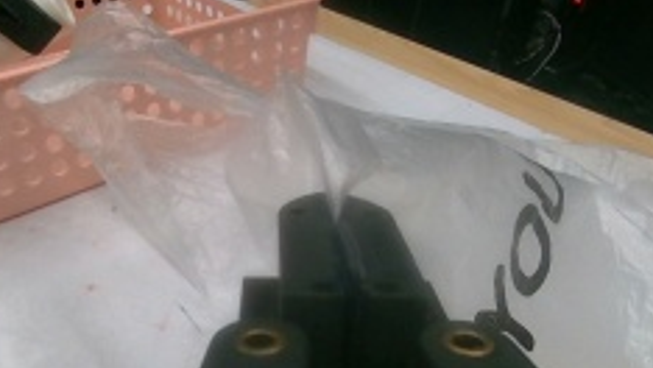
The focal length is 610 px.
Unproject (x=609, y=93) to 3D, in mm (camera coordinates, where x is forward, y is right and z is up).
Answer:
(1816, 805, 256)

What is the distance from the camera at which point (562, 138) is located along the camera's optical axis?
44.1 centimetres

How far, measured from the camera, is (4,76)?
272 mm

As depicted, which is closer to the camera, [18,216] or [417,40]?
[18,216]

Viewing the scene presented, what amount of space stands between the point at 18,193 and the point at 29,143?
0.096 feet

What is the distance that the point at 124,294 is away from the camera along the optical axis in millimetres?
273

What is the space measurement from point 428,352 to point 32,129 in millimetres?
278

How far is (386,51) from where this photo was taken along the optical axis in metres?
0.557

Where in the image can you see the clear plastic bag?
(249, 143)

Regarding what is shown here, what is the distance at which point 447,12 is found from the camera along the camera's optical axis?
1536 millimetres

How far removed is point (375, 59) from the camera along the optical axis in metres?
0.524

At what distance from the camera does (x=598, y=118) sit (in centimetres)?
48.1

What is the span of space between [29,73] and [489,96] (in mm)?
341

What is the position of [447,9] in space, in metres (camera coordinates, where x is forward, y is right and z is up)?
(1.528, 0.290, 0.420)

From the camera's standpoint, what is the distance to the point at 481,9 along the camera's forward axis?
1.613m

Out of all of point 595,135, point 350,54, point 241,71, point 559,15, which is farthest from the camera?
point 559,15

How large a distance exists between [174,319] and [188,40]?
15.8cm

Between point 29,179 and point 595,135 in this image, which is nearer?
point 29,179
